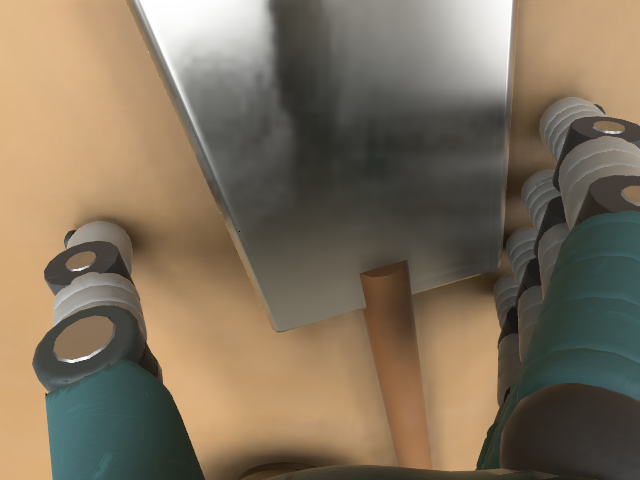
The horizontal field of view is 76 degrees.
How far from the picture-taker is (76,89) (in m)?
0.117

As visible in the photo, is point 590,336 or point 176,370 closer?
point 590,336

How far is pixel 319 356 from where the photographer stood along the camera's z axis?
7.65 inches

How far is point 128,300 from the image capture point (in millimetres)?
112

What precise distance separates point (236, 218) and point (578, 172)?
0.284 ft

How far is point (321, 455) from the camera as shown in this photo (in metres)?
0.254

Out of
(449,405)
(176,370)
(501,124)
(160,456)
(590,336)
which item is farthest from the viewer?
(449,405)

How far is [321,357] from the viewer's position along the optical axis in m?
0.195

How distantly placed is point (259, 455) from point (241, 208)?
7.73 inches

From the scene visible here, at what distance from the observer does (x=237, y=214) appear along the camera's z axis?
11.9cm

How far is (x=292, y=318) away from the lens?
147 mm

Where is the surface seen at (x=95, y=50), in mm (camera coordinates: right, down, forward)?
(-61, -51, 111)

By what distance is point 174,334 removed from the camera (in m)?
0.182

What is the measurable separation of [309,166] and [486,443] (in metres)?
0.091

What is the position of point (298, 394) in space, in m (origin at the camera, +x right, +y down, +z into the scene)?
(-0.011, 0.080, 0.213)

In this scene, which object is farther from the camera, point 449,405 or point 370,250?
point 449,405

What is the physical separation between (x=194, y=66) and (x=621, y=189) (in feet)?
0.302

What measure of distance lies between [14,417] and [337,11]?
0.845 ft

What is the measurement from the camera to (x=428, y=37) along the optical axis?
100 mm

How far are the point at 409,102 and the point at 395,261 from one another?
0.054m

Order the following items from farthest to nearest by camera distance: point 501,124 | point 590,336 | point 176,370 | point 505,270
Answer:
point 176,370
point 505,270
point 501,124
point 590,336

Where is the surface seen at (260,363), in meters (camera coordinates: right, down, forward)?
(-0.029, 0.059, 0.197)

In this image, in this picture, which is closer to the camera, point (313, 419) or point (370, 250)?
point (370, 250)
